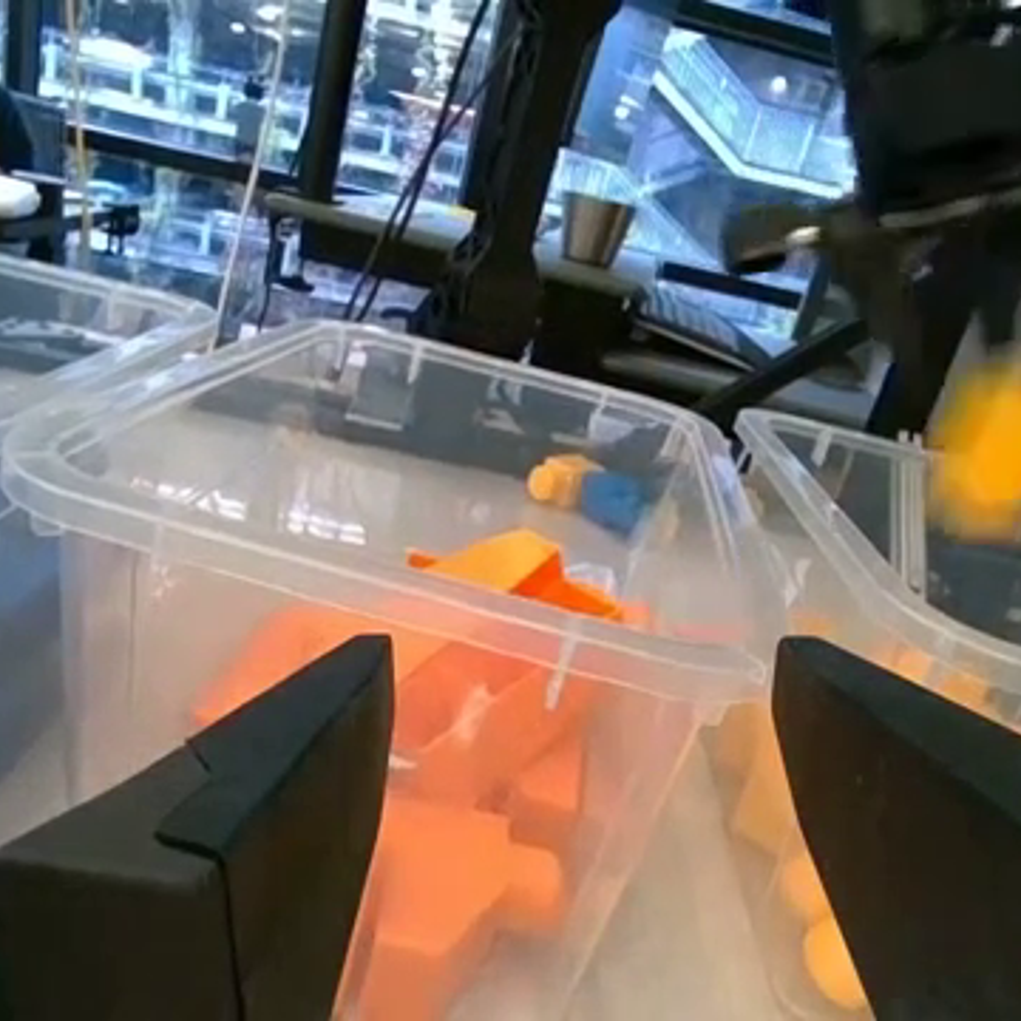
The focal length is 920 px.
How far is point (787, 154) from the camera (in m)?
3.486
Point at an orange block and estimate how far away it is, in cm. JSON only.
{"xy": [472, 889], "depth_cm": 23.9}
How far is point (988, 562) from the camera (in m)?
0.437
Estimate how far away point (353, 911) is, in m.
0.090
